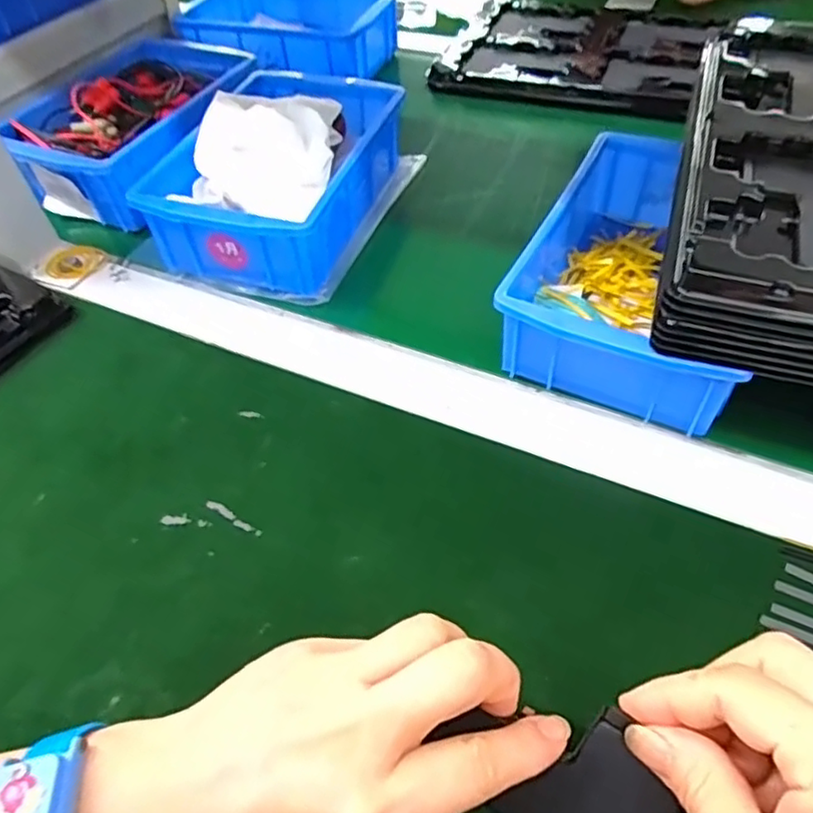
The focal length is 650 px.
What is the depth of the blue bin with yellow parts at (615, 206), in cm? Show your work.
Edges: (633, 133), (635, 417)
Real size ≈ 17.8 cm
Apparent size = sqrt((635 - 633)^2 + (417 - 133)^2) = 284 px
Depth = focal length * real size / apparent size = 650 * 17.8 / 284 = 40.7 cm
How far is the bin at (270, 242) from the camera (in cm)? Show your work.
Edges: (127, 192), (385, 192)
Real size ≈ 19.4 cm
Apparent size = 385 - 127 = 258 px
Depth = focal length * real size / apparent size = 650 * 19.4 / 258 = 48.9 cm
